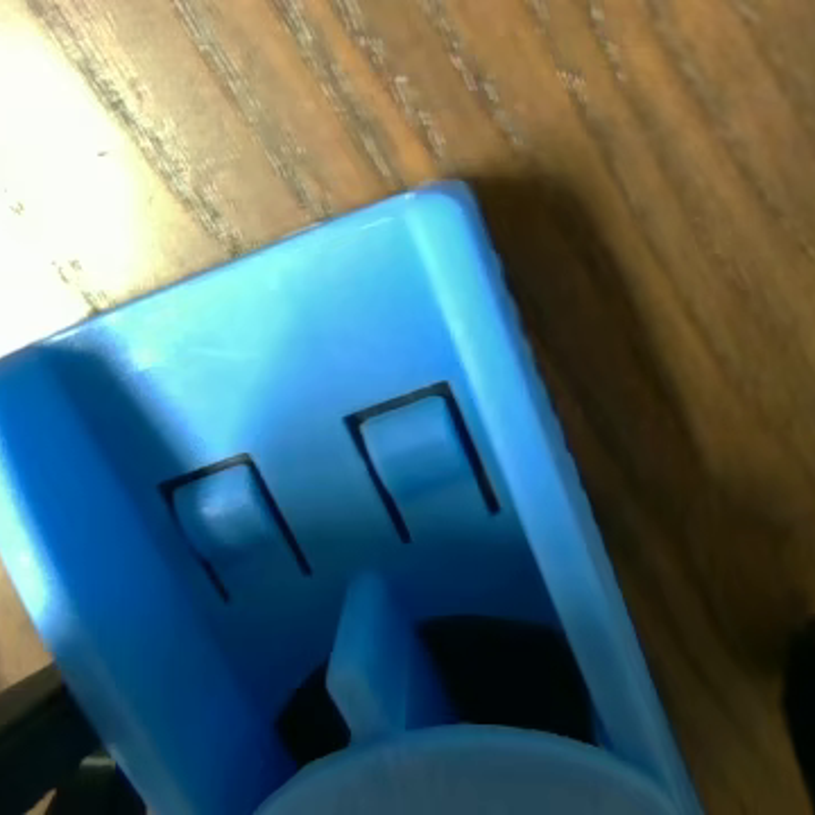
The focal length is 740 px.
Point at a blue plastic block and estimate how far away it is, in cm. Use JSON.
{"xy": [279, 433], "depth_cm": 7.6}
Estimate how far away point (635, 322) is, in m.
0.082
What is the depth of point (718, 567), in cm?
9.4
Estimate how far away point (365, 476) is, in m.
0.078
